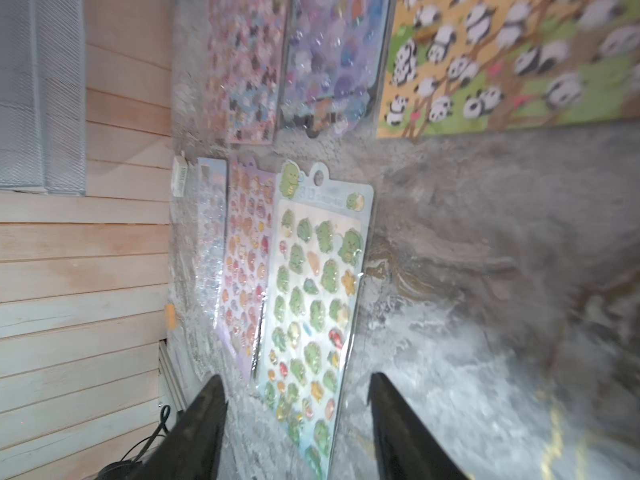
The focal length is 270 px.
Question: How far left or right should I steer the arm to line up with the green sheet at (314, 291), in centimetres? Just the number. Positive means left.
Answer: -0.8

Question: How far away does the green sheet at (314, 291) sit from the point where this was shot, in centimetres? Just the number.
Answer: 18.5

